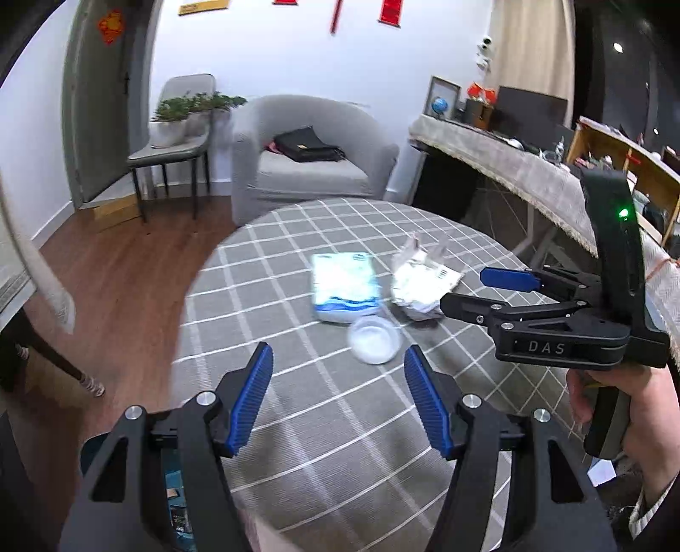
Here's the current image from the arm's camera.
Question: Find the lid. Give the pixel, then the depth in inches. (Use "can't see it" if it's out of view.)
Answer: <373, 340>, 8 inches

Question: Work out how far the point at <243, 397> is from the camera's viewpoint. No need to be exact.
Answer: Close to 3 inches.

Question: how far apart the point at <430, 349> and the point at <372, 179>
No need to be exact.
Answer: Somewhere around 40 inches.

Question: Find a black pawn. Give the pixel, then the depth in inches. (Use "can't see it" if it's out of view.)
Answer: can't see it

